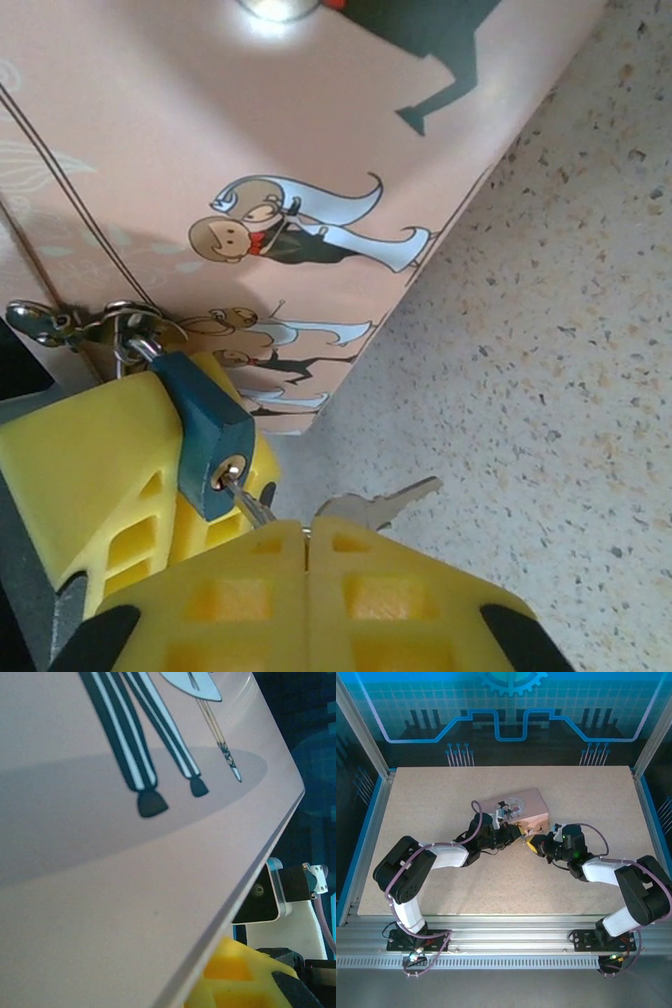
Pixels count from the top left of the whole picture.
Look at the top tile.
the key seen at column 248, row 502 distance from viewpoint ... 10.9 centimeters
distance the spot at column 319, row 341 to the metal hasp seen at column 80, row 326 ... 5.2 centimeters
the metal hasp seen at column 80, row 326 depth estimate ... 10.9 centimeters
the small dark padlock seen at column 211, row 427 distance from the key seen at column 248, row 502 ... 2.2 centimeters
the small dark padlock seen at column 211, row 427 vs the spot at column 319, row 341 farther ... The spot at column 319, row 341
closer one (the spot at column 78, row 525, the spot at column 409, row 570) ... The spot at column 409, row 570
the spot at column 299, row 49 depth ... 6.1 centimeters
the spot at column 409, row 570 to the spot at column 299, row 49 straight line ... 6.6 centimeters
